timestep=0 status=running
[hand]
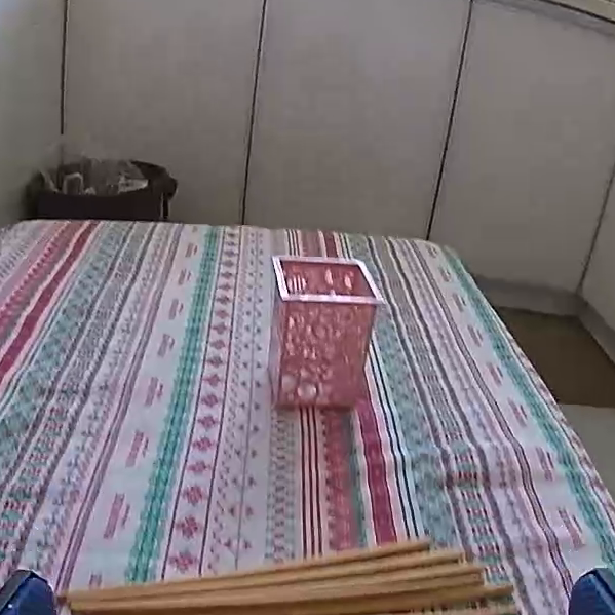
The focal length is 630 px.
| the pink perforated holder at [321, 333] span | 12.7 cm |
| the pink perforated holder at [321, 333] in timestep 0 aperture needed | 7.2 cm |
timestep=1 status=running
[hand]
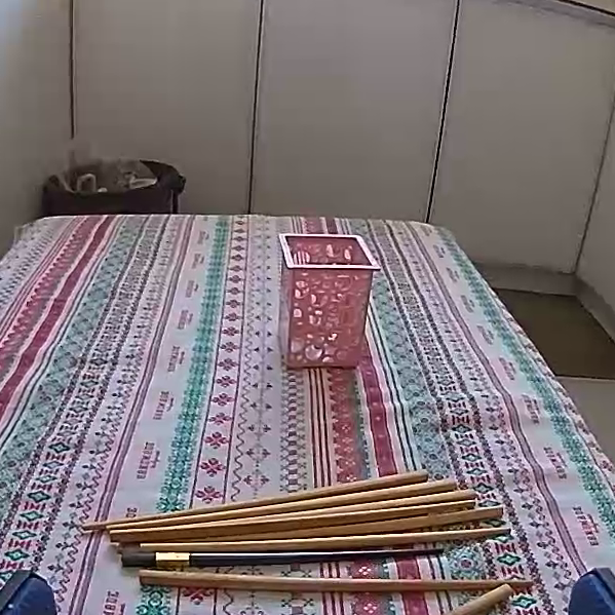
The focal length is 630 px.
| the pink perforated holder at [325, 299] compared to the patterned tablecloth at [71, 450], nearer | The patterned tablecloth |
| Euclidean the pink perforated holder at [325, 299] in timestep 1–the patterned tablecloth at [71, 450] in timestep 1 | 23.8 cm |
